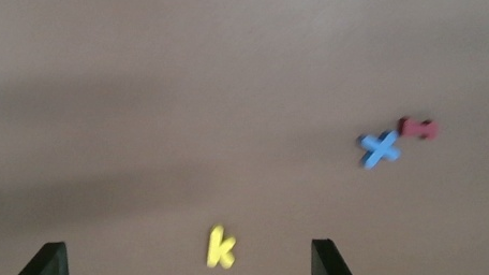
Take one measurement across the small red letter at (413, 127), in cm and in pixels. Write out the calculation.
Actual size: about 3.7 cm
Edge pixels: (399, 126), (438, 130)
Size in pixels = sqrt((438 - 399)^2 + (130 - 126)^2) = 39 px
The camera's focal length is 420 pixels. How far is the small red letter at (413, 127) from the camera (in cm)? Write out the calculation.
Distance from the camera = focal length * actual size / size in pixels = 420 * 3.7 / 39 = 39.8 cm
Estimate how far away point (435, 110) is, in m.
0.38
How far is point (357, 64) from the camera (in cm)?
36.2
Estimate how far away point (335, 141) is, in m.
0.37
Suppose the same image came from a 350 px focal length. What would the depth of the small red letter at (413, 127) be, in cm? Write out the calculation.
Distance from the camera = focal length * actual size / size in pixels = 350 * 3.7 / 39 = 33.2 cm
